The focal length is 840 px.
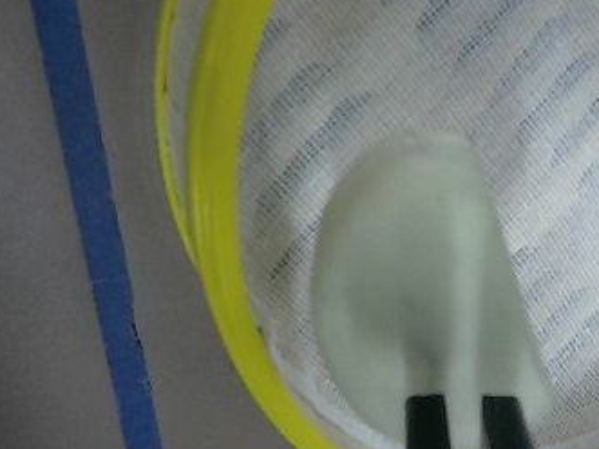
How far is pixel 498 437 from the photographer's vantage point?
0.466ft

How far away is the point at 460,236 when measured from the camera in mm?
166

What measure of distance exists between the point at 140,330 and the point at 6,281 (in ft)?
0.125

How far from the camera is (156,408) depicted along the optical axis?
25.7 centimetres

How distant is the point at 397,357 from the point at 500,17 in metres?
0.088

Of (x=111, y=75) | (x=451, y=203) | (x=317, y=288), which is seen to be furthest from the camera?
(x=111, y=75)

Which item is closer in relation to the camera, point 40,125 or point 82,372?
point 40,125

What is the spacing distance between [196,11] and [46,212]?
0.078 m

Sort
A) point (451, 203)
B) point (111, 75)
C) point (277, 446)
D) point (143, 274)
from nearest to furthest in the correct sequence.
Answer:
1. point (451, 203)
2. point (111, 75)
3. point (143, 274)
4. point (277, 446)

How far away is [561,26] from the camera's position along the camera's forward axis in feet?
0.675

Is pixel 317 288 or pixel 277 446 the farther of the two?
pixel 277 446

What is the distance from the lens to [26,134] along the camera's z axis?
213 millimetres

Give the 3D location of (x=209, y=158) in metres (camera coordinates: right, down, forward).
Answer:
(-0.017, -0.013, 0.160)

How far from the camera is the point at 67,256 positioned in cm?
22.9

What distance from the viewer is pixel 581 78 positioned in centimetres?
21.4

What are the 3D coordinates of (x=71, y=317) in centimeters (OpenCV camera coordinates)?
(-6.1, 2.5, 23.7)

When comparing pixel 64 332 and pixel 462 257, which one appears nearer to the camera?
pixel 462 257

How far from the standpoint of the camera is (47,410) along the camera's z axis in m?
0.248

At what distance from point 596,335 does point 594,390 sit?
18mm

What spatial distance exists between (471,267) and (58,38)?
0.113 m

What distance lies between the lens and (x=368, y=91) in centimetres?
20.1

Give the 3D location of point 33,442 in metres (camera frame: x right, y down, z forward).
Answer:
(-0.073, 0.060, 0.251)

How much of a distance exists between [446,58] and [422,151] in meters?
0.040
